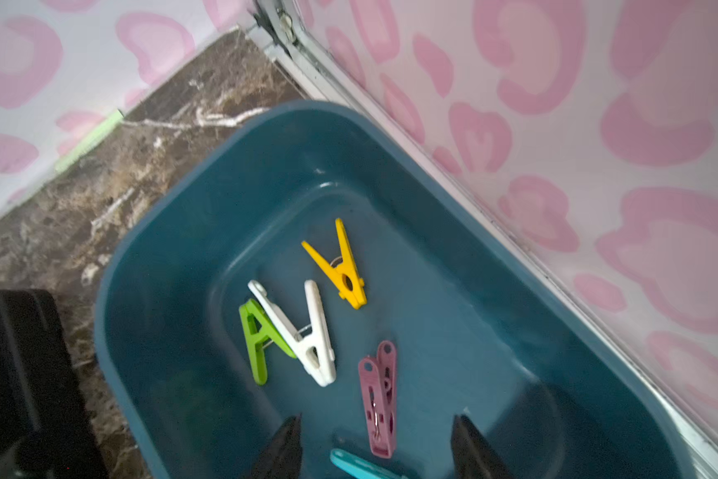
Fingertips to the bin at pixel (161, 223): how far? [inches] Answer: Approx. 5.4 inches.
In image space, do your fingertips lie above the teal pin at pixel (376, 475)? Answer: Yes.
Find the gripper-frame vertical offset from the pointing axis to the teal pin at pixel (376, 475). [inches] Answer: Down: 3.1 inches.
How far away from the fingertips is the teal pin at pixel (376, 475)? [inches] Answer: Approx. 3.2 inches.
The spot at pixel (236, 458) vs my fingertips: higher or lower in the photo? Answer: Lower.
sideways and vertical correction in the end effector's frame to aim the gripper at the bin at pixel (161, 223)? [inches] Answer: Left: 4.4 inches and up: 1.4 inches.
